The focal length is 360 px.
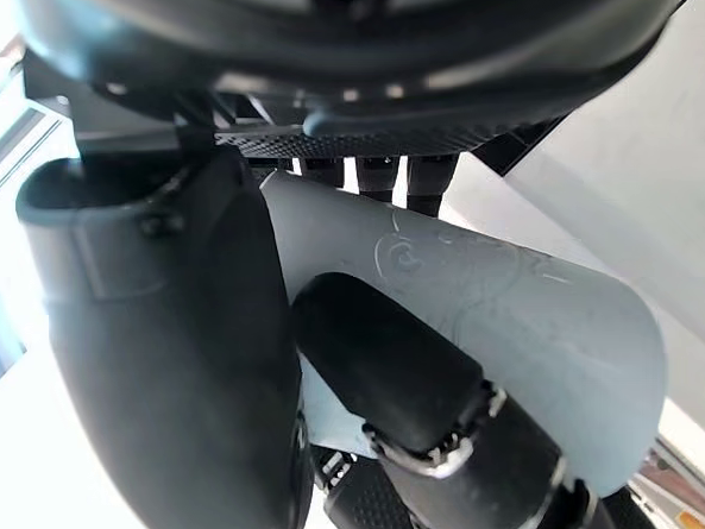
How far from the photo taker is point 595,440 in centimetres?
8.9

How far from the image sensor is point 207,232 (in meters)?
0.05

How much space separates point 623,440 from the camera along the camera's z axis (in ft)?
0.29

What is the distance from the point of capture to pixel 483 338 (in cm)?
9.1

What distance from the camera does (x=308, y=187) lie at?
9.7cm

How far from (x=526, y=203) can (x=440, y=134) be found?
18.1cm

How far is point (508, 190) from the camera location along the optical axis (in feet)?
0.76

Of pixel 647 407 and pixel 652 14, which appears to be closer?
pixel 652 14

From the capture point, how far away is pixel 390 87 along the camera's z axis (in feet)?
0.16

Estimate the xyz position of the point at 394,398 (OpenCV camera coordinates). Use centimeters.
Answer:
(0.7, 2.4, 6.4)

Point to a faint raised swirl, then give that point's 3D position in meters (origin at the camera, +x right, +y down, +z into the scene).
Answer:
[403, 254], at (0.013, -0.002, 0.093)

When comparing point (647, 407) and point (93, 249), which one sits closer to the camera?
point (93, 249)

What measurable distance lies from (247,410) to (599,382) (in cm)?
8.5

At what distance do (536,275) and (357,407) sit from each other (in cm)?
6.2

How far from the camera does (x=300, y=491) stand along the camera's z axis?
0.239 ft

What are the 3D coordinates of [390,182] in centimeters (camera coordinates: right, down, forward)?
(1.4, -3.1, 13.6)

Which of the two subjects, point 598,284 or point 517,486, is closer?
point 517,486

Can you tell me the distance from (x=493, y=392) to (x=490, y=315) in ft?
0.10
